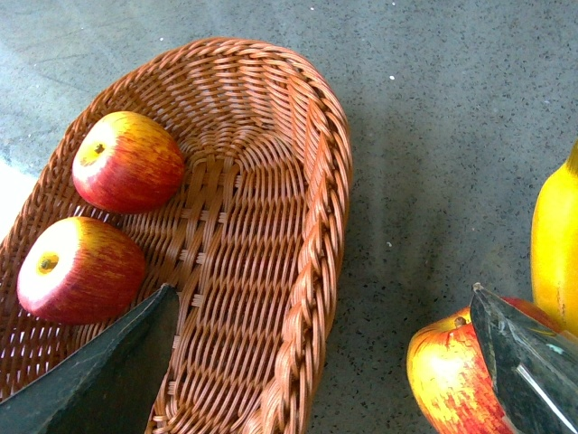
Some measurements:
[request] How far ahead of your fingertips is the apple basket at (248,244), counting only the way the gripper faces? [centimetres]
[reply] 13.7
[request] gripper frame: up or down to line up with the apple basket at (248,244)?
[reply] down
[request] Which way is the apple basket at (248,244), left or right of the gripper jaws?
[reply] left
